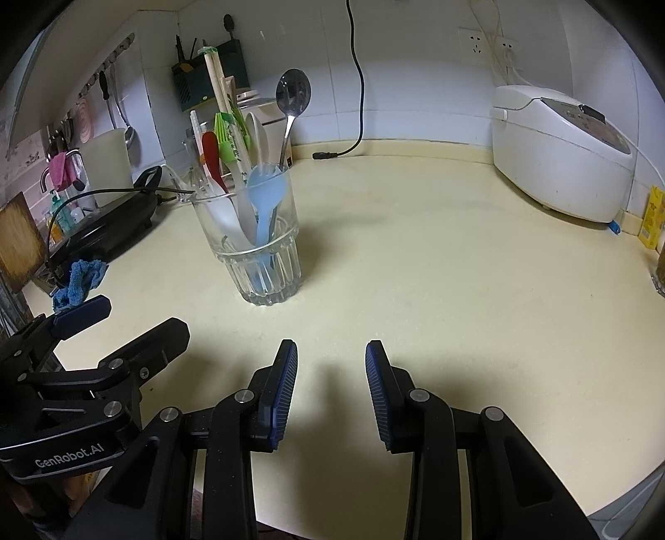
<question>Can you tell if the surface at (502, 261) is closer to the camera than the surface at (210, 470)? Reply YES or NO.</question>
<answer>NO.</answer>
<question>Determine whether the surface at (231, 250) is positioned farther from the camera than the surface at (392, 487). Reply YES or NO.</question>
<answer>YES.</answer>
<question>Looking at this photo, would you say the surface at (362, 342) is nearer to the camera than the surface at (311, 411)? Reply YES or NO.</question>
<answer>NO.</answer>
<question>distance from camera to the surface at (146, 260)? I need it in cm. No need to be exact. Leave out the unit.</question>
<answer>35</answer>
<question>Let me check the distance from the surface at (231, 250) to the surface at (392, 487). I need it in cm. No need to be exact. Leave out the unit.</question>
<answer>20</answer>
